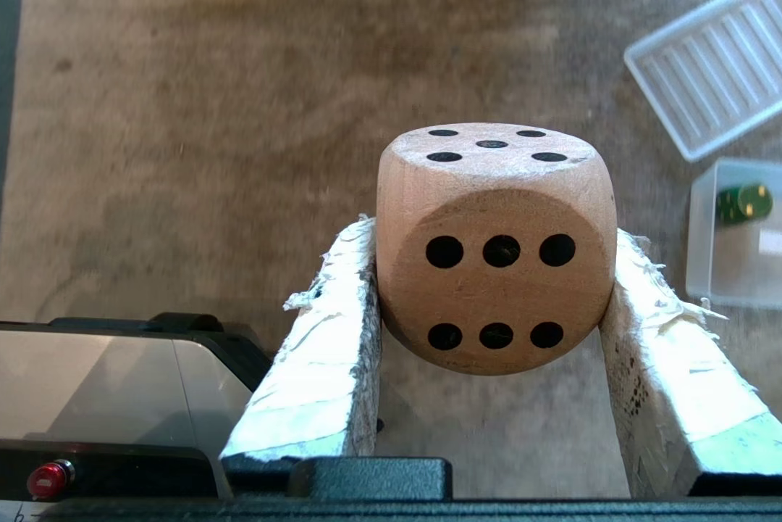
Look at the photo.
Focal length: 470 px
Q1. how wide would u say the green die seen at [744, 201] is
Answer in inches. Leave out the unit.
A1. 1.8

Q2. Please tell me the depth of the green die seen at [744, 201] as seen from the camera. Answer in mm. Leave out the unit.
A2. 607

